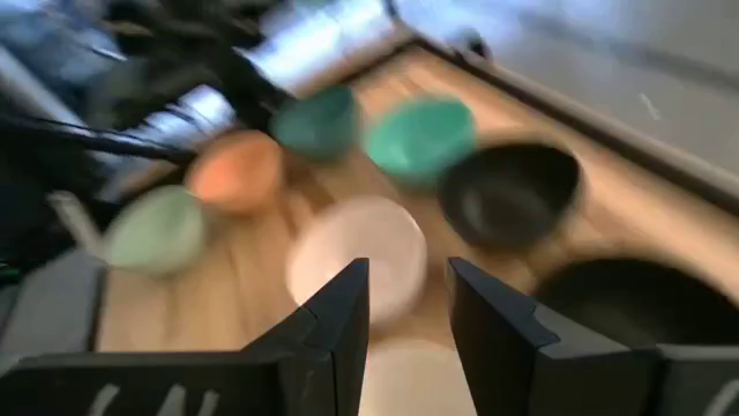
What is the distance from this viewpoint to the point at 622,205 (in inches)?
16.10

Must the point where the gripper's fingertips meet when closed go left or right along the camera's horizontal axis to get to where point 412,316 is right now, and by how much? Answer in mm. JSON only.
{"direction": "right", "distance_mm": 30}

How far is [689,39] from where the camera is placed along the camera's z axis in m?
1.80

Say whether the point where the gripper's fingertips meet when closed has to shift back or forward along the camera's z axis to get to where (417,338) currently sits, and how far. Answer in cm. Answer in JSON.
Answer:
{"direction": "forward", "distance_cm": 27.9}

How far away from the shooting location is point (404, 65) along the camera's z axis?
2.457 feet

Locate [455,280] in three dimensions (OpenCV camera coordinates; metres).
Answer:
(0.020, 0.018, 0.095)

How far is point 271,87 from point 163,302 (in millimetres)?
436

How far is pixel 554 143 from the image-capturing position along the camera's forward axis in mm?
408

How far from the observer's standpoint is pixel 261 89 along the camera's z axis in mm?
716

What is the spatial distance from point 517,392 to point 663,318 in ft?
1.13

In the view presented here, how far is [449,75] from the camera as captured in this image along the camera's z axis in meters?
0.67

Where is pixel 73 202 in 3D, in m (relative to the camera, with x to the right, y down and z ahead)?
(-0.552, -0.013, 0.676)

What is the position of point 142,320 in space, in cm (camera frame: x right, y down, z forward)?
(-33.4, 15.8, 53.2)

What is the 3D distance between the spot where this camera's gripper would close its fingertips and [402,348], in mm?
290

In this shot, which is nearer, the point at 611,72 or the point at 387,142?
the point at 387,142

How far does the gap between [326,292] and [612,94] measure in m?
2.08

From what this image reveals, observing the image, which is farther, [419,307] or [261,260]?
[261,260]

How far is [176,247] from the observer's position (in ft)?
1.77

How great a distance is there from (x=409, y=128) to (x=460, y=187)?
0.15 m

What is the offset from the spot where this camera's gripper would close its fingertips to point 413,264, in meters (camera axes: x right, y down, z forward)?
(0.032, 0.041, 0.304)

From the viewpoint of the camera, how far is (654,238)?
376 millimetres

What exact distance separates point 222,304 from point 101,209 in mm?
410

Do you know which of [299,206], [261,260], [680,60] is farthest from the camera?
[680,60]

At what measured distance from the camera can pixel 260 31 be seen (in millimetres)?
509

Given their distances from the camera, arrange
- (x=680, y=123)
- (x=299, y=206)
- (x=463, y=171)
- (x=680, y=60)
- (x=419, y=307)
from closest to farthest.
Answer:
1. (x=419, y=307)
2. (x=463, y=171)
3. (x=299, y=206)
4. (x=680, y=123)
5. (x=680, y=60)

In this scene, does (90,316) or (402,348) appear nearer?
(402,348)

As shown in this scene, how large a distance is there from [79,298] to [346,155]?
50.1cm
